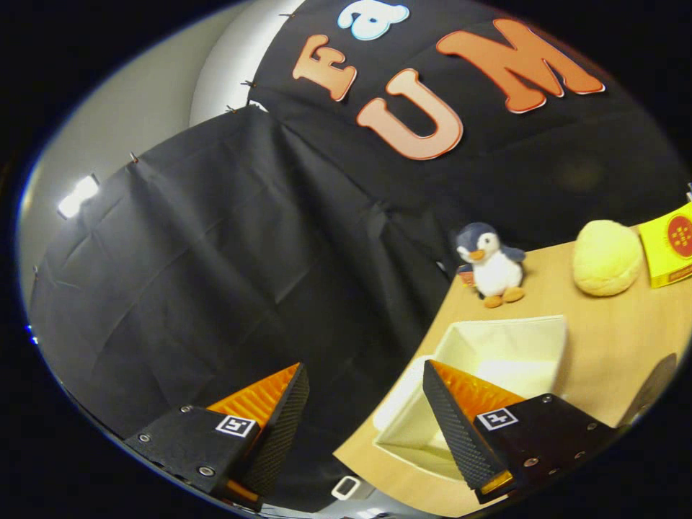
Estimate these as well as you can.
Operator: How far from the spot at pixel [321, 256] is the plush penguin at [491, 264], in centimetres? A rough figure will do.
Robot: About 63 centimetres
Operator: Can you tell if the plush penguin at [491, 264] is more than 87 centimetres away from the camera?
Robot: No
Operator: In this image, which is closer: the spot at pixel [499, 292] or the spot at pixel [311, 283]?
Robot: The spot at pixel [499, 292]
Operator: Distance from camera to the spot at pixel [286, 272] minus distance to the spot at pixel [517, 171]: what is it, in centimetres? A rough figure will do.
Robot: About 37 centimetres
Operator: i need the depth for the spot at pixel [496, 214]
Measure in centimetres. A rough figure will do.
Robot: About 66 centimetres
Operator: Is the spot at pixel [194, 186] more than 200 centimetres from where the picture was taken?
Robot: No
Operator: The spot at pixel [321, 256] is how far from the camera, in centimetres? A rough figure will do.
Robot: About 93 centimetres
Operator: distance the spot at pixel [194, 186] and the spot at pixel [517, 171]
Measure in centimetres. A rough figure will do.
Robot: About 114 centimetres
